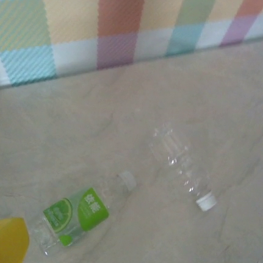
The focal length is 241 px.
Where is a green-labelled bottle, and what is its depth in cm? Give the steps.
Position in the image: (81, 215)
Opposite edges: (36, 241), (133, 177)
Size in the image = sqrt((133 - 36)^2 + (241 - 177)^2) = 116 px
Real size ≈ 17.0 cm
Depth = focal length * real size / size in the image = 241 * 17.0 / 116 = 35.3 cm
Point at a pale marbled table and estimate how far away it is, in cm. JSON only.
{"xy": [247, 114], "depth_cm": 55.1}
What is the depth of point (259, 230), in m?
0.424
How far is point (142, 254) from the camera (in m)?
0.368
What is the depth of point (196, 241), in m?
0.394
